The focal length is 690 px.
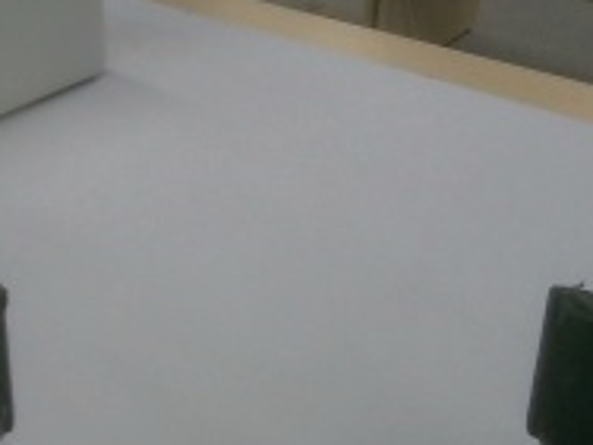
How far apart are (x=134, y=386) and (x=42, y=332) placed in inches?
1.82

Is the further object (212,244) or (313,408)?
(212,244)

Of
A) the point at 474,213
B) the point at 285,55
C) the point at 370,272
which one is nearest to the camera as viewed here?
the point at 370,272

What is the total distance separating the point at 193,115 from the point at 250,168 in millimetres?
67

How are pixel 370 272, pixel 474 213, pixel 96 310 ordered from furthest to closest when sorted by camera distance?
pixel 474 213, pixel 370 272, pixel 96 310

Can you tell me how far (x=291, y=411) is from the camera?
0.741 feet

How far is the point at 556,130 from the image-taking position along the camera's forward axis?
385 millimetres

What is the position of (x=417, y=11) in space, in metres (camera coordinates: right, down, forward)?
(0.323, -0.578, 1.994)

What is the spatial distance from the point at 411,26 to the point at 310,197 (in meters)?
1.78

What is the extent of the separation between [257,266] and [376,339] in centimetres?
6.1

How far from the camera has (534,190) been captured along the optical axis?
338mm

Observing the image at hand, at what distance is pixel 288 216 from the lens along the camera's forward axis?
31.6 centimetres

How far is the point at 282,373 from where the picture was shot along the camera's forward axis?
239mm

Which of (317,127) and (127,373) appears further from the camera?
(317,127)

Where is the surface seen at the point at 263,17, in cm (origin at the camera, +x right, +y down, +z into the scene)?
(-2.9, -16.6, 57.3)

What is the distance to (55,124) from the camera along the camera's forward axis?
37.8 cm

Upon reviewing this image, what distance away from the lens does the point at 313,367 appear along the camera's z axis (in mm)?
243

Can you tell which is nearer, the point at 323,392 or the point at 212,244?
the point at 323,392

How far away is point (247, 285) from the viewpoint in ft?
0.91

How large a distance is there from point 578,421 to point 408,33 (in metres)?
2.01

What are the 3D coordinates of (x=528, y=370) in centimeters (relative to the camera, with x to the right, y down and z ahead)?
(7.9, 5.2, 24.6)

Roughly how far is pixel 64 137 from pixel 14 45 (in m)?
0.06

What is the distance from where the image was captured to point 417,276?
11.24 inches
